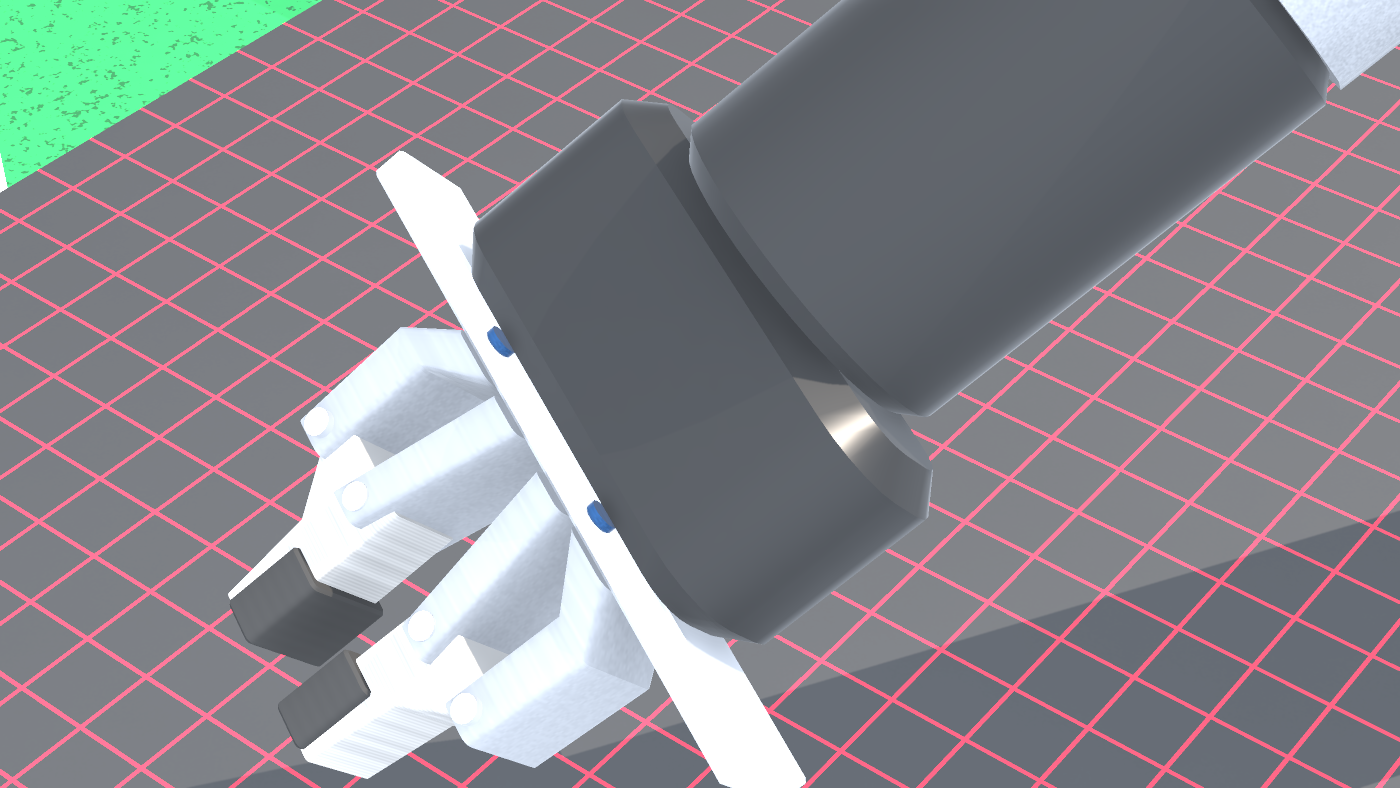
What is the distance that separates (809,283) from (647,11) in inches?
15.48

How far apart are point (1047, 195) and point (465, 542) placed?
9.77 inches

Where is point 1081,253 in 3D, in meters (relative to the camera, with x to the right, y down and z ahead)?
(0.052, -0.019, 0.359)

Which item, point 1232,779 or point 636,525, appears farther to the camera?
point 1232,779

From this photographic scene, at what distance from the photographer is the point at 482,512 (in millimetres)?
404

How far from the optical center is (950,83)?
350mm

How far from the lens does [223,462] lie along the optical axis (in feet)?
1.944

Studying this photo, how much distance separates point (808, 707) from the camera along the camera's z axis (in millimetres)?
535

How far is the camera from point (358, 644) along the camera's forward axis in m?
0.549

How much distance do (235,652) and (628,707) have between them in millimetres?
83

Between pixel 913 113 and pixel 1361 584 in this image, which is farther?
pixel 1361 584

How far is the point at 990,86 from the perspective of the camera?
34.8 cm

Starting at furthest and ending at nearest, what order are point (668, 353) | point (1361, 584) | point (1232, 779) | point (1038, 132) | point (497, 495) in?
point (1361, 584) > point (1232, 779) > point (497, 495) > point (668, 353) > point (1038, 132)

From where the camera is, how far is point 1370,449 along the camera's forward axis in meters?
0.595

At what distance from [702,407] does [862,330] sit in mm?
25

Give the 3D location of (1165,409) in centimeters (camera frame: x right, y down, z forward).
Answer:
(10.7, 0.4, 60.6)

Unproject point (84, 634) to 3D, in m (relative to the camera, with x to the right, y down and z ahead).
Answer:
(-0.128, 0.050, 0.551)

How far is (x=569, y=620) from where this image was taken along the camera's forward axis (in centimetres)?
37.2

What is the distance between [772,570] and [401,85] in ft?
1.228

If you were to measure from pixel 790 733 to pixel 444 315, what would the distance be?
0.513ft

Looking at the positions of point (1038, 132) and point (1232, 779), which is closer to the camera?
point (1038, 132)

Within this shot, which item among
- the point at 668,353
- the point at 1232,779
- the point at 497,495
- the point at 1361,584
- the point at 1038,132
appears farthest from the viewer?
the point at 1361,584

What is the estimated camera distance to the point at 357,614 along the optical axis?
40.7 centimetres
